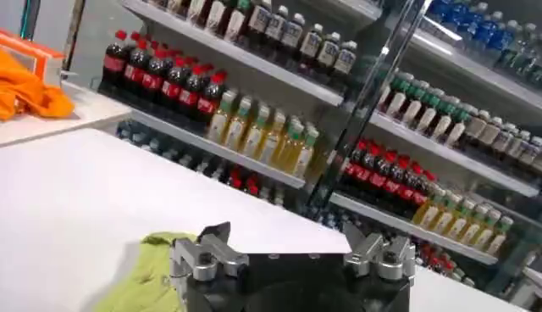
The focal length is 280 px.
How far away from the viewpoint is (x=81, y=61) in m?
1.233

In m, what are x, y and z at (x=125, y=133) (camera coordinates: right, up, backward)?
(-0.597, 0.106, -1.137)

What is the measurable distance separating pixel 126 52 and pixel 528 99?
164.1cm

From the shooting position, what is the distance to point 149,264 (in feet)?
0.973

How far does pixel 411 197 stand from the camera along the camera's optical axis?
1196mm

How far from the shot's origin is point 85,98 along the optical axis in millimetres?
716

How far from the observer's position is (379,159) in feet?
3.827

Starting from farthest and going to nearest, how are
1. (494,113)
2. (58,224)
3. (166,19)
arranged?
(494,113), (166,19), (58,224)

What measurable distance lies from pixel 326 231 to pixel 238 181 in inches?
23.46

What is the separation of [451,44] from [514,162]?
597 millimetres

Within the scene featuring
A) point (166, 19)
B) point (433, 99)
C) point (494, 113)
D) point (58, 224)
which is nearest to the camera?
point (58, 224)

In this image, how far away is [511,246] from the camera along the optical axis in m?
1.249

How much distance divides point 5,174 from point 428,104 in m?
1.284

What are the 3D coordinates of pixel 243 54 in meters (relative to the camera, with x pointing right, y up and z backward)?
(-0.101, 0.372, -0.991)

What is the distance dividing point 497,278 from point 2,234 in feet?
5.578

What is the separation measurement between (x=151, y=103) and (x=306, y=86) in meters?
0.586

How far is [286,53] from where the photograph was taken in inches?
42.02

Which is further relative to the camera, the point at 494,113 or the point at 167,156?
the point at 494,113

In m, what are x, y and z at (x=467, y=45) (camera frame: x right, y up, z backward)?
(0.795, 0.464, -1.128)

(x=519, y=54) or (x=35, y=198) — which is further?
(x=519, y=54)

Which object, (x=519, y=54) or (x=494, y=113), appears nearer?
(x=519, y=54)

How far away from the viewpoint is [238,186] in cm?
111.7

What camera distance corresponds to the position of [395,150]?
1.420m
